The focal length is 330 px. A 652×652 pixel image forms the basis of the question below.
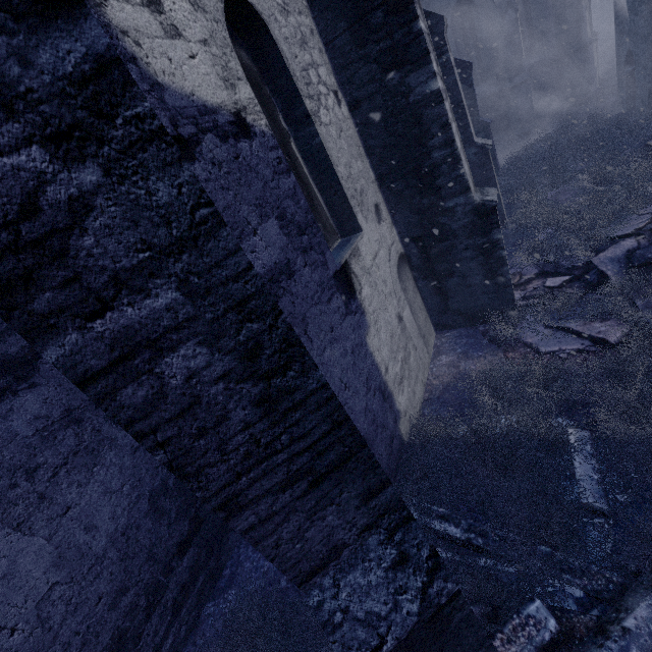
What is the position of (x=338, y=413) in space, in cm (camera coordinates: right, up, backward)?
(5, -35, -130)

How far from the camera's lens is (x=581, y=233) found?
19.9 feet

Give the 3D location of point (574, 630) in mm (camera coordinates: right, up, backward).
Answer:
(1908, -2339, -2508)

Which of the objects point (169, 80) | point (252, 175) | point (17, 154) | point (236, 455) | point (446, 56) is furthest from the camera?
point (446, 56)

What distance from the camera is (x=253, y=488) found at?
4.08 ft

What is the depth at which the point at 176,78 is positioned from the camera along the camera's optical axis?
2.27 metres

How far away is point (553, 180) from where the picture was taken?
945 cm

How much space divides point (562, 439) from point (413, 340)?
2379 millimetres

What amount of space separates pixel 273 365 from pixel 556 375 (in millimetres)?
4540

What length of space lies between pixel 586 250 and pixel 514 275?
4.12 feet

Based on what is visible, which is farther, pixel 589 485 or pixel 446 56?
pixel 446 56

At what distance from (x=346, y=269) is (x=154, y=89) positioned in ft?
7.84

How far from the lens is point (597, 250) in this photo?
5961 millimetres

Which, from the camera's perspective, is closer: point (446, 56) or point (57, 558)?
point (57, 558)

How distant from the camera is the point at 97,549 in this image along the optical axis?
133 inches

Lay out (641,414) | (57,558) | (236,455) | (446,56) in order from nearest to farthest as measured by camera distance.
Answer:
(236,455) → (57,558) → (641,414) → (446,56)

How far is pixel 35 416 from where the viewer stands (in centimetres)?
316

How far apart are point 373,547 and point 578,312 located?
5273mm

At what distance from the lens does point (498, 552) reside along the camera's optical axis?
3.01 m

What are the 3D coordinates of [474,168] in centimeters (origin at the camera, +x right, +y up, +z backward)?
(379, 402, -834)

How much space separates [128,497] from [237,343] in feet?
12.3

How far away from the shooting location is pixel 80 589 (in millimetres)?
3211
